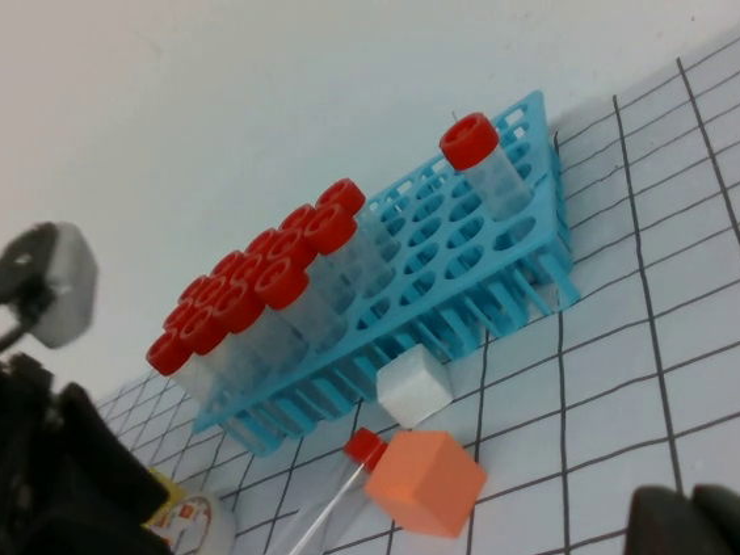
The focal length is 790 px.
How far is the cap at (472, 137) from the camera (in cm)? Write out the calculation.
Real size ≈ 2.9 cm
Opposite edges: (449, 161), (489, 120)
Apparent size = √((489 − 449)² + (161 − 120)²) = 57 px
Distance = focal length × real size ÷ apparent size = 790 × 2.9 ÷ 57 = 40.2 cm
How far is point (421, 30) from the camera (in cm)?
56.7
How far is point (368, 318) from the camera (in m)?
0.462
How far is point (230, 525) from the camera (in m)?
0.481
